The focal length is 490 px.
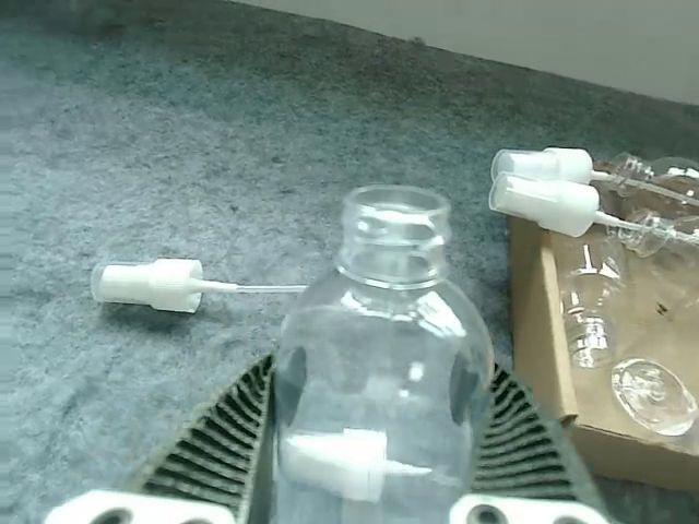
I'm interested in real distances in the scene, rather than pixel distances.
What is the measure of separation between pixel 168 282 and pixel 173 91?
177 millimetres

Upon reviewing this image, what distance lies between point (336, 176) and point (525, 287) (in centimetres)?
12.9

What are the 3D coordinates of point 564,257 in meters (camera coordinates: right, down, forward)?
(0.091, -0.002, 0.223)

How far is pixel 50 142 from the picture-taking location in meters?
0.278

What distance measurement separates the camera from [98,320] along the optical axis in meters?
0.211

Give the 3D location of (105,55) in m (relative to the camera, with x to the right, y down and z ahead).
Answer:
(-0.178, -0.144, 0.342)

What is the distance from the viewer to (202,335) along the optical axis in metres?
0.213

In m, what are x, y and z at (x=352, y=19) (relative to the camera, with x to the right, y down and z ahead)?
(-0.009, -0.206, 0.418)

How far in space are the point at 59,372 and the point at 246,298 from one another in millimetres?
78

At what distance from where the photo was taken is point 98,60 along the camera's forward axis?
0.337m

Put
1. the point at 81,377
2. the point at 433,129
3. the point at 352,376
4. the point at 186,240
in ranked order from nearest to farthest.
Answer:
the point at 352,376, the point at 81,377, the point at 186,240, the point at 433,129

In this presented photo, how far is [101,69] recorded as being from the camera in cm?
33.0

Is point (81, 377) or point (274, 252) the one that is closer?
point (81, 377)

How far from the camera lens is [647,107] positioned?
404 millimetres

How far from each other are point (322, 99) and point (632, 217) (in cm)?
21.4

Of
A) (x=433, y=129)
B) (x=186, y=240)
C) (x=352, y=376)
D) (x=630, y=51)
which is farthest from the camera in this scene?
(x=630, y=51)

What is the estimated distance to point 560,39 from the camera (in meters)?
0.398

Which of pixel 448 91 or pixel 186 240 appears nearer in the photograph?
pixel 186 240

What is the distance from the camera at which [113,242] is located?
0.782 feet

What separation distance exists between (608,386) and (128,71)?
0.345 meters

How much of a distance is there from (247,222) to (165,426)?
0.367 feet

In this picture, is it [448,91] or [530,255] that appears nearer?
[530,255]

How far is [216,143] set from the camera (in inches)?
11.75
